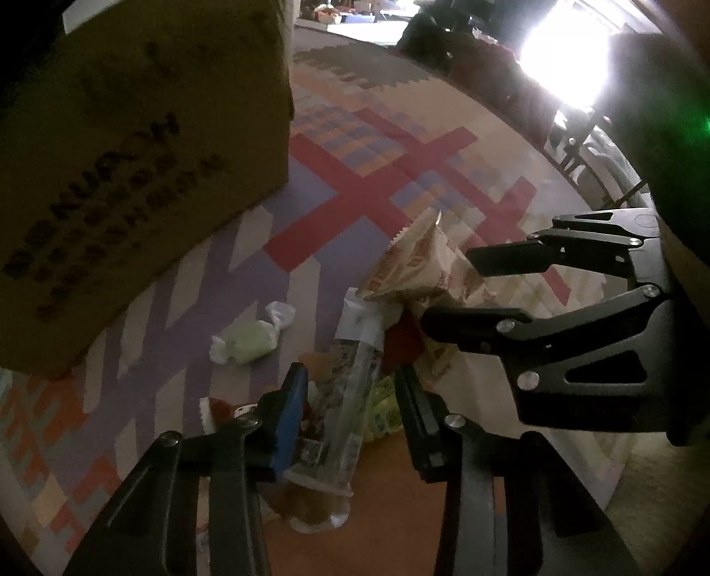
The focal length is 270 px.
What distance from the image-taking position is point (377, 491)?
12.4 centimetres

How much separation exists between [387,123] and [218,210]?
0.184 metres

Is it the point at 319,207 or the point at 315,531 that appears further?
the point at 319,207

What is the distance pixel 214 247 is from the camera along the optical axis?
15.5 centimetres

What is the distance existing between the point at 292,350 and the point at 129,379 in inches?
4.20

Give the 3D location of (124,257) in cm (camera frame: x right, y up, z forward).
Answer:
(-11.8, 2.3, 10.4)

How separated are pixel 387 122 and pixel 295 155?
0.105 meters

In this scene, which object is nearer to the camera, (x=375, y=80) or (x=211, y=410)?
(x=211, y=410)

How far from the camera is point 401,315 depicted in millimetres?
157

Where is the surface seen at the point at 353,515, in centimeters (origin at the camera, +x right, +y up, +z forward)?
(0.1, -11.8, 11.7)

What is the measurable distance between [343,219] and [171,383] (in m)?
0.149

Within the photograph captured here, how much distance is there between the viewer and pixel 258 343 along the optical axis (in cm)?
13.2

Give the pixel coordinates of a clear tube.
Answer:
(351, 399)

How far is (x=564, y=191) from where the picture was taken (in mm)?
252

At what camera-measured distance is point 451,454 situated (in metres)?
0.068

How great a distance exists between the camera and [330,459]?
3.90 inches

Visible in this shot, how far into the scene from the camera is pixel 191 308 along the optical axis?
0.141m

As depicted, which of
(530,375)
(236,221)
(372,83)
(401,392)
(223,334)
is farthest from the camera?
(372,83)
